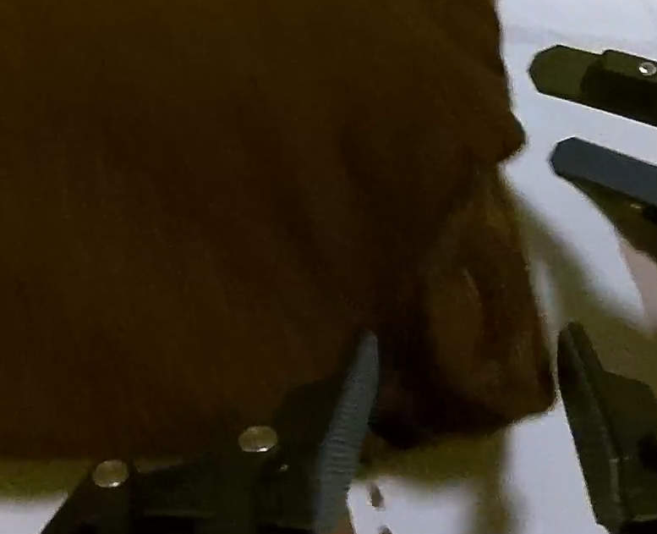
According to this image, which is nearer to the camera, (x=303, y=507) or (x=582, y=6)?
(x=303, y=507)

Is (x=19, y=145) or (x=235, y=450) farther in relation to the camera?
(x=19, y=145)

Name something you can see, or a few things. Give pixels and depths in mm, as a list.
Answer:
- brown knitted garment (180, 146): 119 mm

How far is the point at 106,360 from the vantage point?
0.103 metres

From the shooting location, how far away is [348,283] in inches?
4.70

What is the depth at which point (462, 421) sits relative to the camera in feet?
0.388

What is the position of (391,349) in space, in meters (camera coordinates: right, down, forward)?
(0.014, 0.019, 0.119)

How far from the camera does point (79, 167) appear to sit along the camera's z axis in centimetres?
11.3

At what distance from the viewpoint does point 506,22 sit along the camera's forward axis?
183mm

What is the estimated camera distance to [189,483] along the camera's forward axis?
0.074 m

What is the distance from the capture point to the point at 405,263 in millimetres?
122

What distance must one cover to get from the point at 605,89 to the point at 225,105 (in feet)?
0.354

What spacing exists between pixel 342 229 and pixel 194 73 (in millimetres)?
56

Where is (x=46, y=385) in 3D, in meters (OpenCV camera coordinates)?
(-0.062, 0.026, 0.098)

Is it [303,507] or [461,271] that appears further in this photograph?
[461,271]

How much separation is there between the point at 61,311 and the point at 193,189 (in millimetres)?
42

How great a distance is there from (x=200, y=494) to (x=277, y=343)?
0.046 m

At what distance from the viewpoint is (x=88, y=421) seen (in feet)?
0.327
